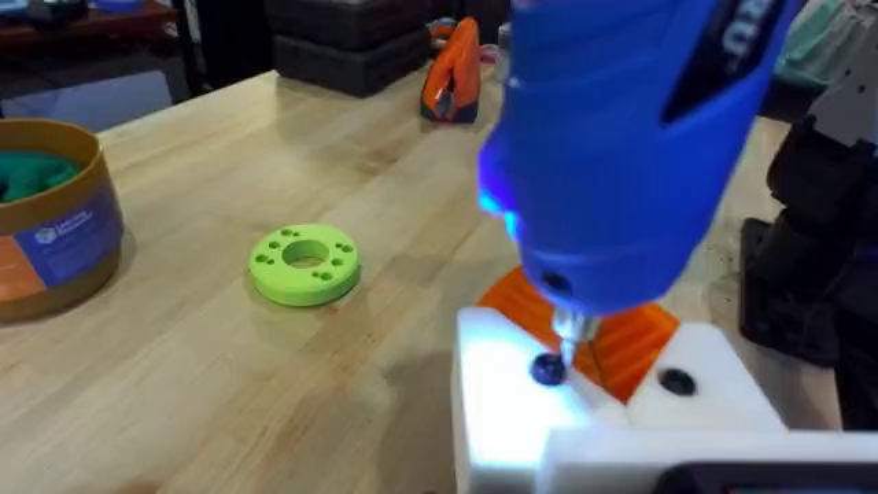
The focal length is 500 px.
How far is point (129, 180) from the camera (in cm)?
51.2
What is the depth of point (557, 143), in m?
0.09
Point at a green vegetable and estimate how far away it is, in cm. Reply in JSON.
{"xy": [30, 174], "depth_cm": 35.1}
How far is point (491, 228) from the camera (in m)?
0.50
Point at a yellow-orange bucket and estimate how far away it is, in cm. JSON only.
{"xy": [62, 233], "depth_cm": 33.3}
